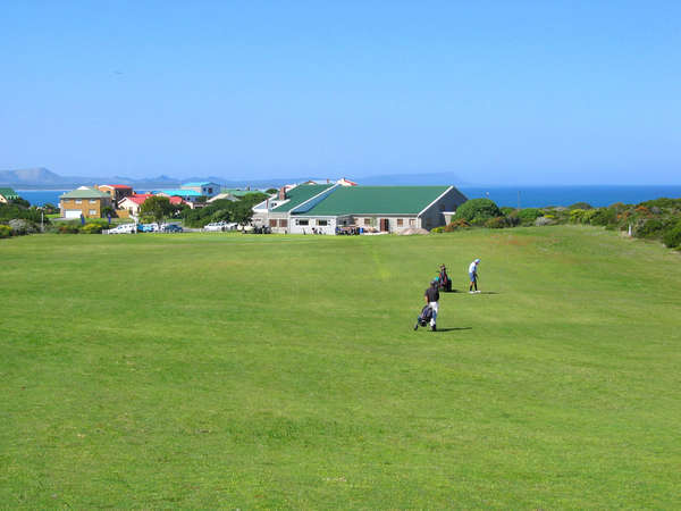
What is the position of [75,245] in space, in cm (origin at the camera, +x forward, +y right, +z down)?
(6419, -2281, -83)

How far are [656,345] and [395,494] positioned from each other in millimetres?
17400

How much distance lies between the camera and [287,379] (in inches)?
744

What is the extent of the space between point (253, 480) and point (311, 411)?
4336 millimetres

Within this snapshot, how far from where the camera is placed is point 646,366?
2233 cm

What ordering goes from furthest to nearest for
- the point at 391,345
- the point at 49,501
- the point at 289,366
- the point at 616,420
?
the point at 391,345 → the point at 289,366 → the point at 616,420 → the point at 49,501

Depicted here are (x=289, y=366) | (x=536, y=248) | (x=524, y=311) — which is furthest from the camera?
(x=536, y=248)

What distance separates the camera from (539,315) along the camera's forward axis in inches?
1265

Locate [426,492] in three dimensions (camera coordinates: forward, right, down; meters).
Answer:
(11.64, 1.34, 3.69)

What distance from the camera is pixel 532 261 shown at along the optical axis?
2068 inches

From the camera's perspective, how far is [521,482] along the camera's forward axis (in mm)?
12273

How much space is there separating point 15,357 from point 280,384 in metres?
7.30

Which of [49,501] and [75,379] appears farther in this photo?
[75,379]

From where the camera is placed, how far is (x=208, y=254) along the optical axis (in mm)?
55906

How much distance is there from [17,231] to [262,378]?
219 feet

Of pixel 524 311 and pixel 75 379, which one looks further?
pixel 524 311

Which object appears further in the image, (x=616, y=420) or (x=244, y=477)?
(x=616, y=420)

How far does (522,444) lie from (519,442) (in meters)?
0.13

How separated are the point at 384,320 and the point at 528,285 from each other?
52.1 feet

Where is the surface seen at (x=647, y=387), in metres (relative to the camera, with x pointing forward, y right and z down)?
(19.52, 8.04, 3.46)

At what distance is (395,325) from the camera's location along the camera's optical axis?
28359 mm

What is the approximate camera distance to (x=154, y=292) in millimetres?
35750

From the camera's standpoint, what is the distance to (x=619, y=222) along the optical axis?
243ft
